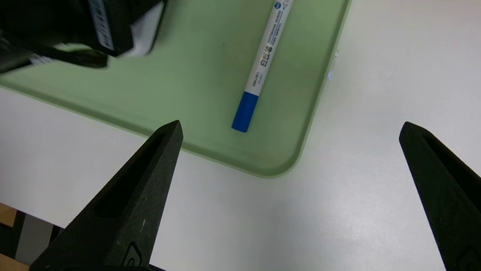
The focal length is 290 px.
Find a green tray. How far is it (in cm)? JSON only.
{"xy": [181, 84], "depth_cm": 30.0}
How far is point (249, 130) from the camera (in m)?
0.29
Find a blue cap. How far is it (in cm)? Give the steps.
Location: (246, 108)
Endpoints: (238, 130), (251, 93)
Size in pixels = √((251 - 238)² + (130 - 93)²) = 39 px
True size ≈ 3.8 cm
Distance from the camera = focal length · true size / size in pixels = 290 · 3.8 / 39 = 28.3 cm
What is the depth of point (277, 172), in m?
0.29
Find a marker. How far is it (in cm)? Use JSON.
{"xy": [279, 21], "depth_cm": 26.6}
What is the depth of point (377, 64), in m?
0.27
